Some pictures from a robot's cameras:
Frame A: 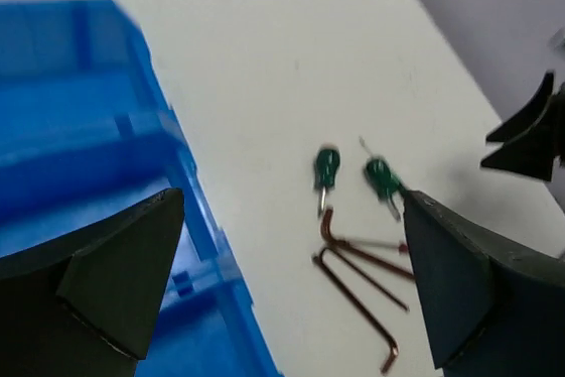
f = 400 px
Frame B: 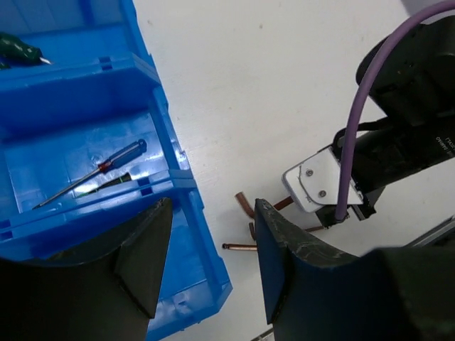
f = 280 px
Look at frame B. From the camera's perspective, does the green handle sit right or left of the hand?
left
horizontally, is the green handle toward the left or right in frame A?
right
